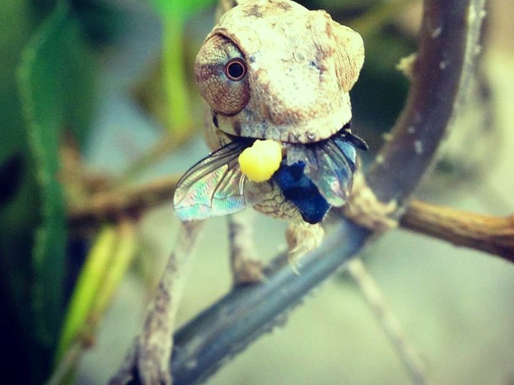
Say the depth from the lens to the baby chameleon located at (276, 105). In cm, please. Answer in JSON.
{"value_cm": 7.4}
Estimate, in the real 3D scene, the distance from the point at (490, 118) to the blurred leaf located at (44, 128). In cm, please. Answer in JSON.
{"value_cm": 8.8}
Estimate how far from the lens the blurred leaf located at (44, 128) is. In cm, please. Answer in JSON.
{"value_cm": 14.4}
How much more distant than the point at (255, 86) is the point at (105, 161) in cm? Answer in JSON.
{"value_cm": 13.7}
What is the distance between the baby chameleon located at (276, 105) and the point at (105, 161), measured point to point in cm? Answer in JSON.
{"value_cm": 14.3}
